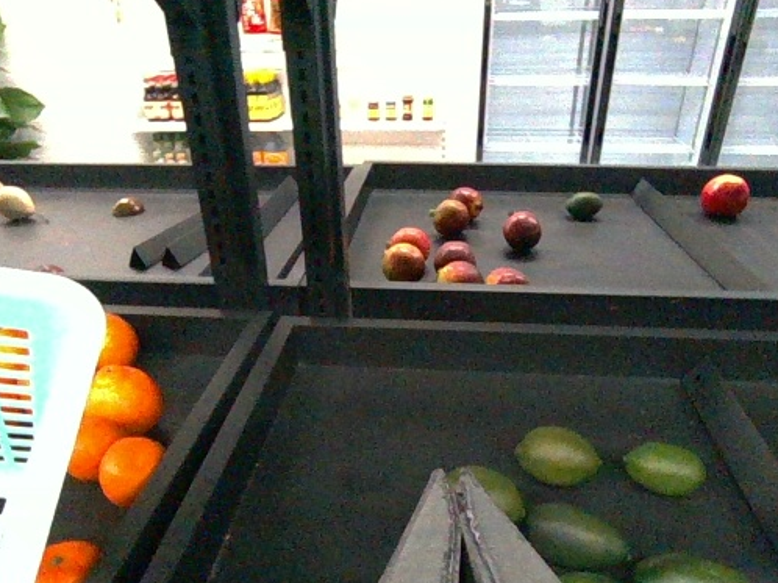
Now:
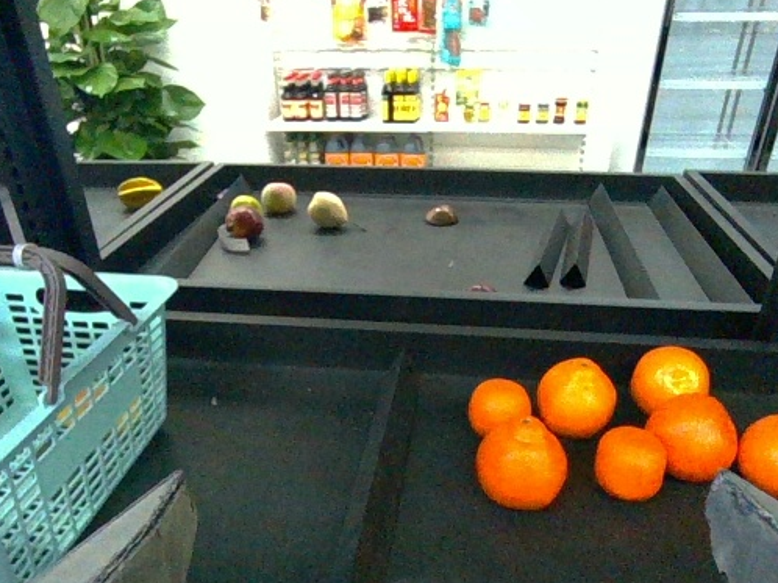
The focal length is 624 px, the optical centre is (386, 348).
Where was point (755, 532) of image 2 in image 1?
on the gripper
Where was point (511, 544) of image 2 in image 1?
hidden
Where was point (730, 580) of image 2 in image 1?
on the gripper
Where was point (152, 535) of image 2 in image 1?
on the gripper
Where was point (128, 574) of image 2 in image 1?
on the gripper
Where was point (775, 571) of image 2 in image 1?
on the gripper
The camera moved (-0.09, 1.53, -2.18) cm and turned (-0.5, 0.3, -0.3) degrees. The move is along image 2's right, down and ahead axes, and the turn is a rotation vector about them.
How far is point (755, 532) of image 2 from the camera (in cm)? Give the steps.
Same point in image 1: it moves with the camera, so can't triangulate
Depth ≈ 8.8 cm
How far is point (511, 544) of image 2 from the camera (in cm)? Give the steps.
Same point in image 1: hidden, so can't triangulate
Depth ≈ 63.4 cm
